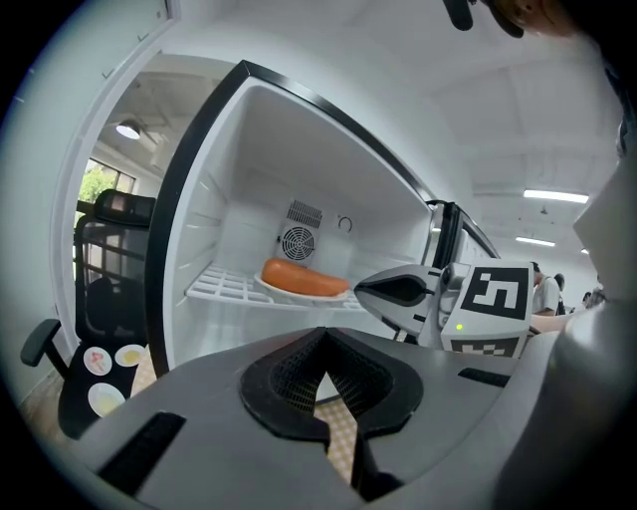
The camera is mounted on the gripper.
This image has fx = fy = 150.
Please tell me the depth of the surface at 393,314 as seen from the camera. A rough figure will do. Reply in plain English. In this image, the depth of the surface at 393,314 is roughly 6 inches.
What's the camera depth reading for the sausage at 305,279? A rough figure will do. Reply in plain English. The distance between the lens and the sausage at 305,279 is 9 inches.
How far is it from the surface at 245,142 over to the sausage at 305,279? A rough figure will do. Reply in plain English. The straight-line distance between the surface at 245,142 and the sausage at 305,279 is 9 inches.
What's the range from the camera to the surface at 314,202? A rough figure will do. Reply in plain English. The depth of the surface at 314,202 is 14 inches.
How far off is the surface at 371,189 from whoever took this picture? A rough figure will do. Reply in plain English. From where the picture was taken, the surface at 371,189 is about 10 inches away.
